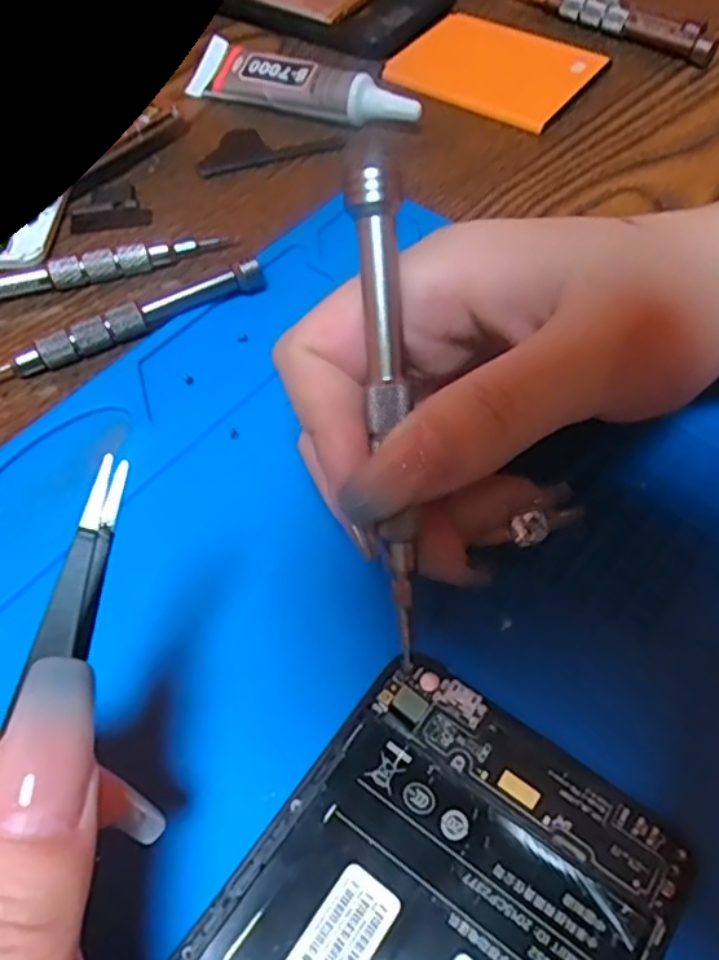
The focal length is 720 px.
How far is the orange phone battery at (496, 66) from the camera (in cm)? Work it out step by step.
Edges: (382, 76), (609, 59)
Physical span ≈ 10.0 cm
Apparent span = √((609 − 382)² + (76 − 59)²) = 228 px
Depth = focal length × physical span / apparent span = 720 × 10.0 / 228 = 31.6 cm
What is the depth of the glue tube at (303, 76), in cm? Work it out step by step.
Edges: (197, 66), (421, 106)
Physical span ≈ 9.5 cm
Apparent span = √((421 − 197)² + (106 − 66)²) = 228 px
Depth = focal length × physical span / apparent span = 720 × 9.5 / 228 = 30.0 cm
